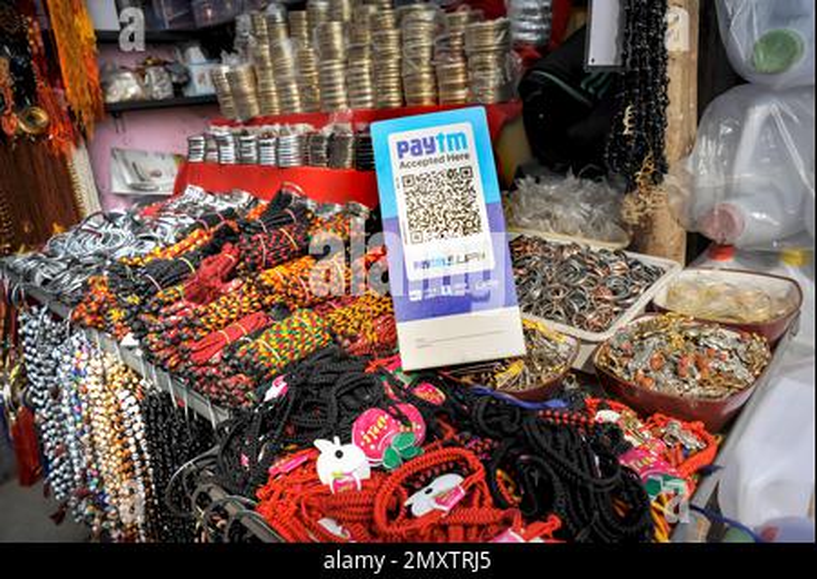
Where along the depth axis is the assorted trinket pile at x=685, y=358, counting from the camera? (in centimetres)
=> 76.2 centimetres.
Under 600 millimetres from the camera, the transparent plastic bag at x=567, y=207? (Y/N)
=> N.
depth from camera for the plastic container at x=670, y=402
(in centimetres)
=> 71.5 centimetres.
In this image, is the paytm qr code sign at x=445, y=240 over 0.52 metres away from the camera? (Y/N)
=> Y.
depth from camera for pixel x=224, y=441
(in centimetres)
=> 73.5 centimetres.
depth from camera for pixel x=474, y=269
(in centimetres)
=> 73.6 centimetres.
